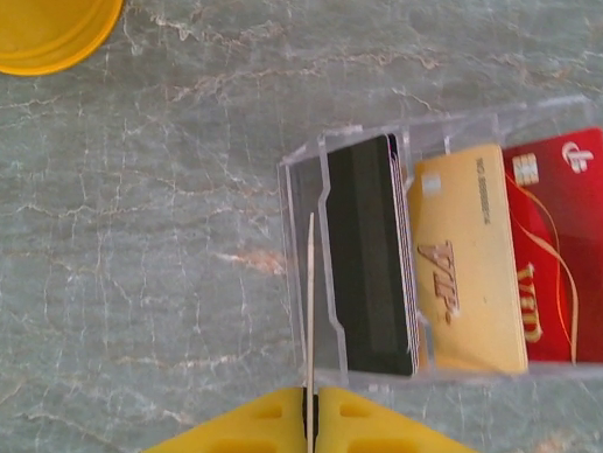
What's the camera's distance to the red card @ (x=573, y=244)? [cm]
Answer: 16.8 centimeters, roughly.
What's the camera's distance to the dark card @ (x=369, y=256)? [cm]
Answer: 18.7 centimeters, roughly.
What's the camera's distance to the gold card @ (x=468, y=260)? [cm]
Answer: 17.6 centimeters, roughly.
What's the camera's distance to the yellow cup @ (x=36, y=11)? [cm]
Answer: 19.1 centimeters, roughly.
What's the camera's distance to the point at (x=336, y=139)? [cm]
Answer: 22.8 centimeters, roughly.
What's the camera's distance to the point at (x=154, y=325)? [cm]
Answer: 21.8 centimeters, roughly.
